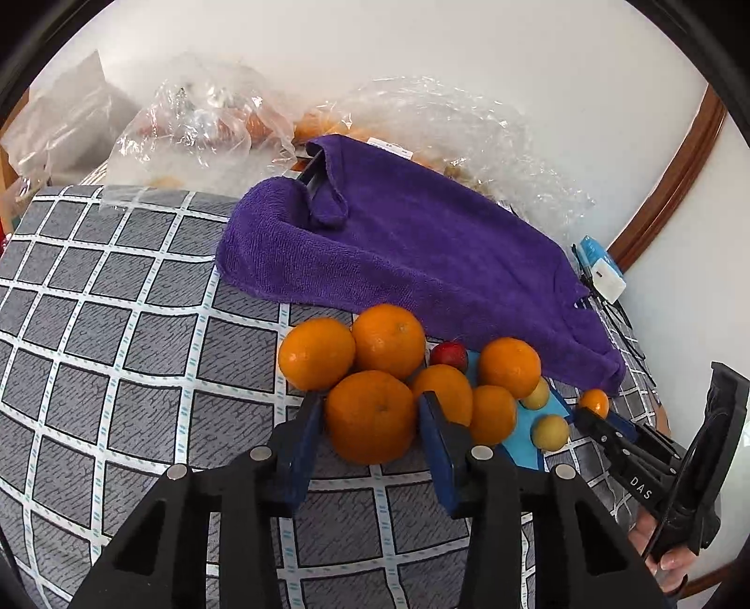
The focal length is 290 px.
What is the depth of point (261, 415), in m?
0.114
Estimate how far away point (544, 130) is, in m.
0.342
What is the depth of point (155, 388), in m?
0.099
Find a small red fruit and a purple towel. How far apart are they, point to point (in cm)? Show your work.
Small red fruit: pixel (451, 354), depth ≈ 15.2 cm
Purple towel: pixel (386, 231), depth ≈ 22.2 cm
Difference across the image ≈ 9.6 cm
Depth difference = 22.2 - 15.2 = 7.0 cm
Distance = √(difference across the image² + depth difference²) = √(9.6² + 7.0²) = 11.9 cm
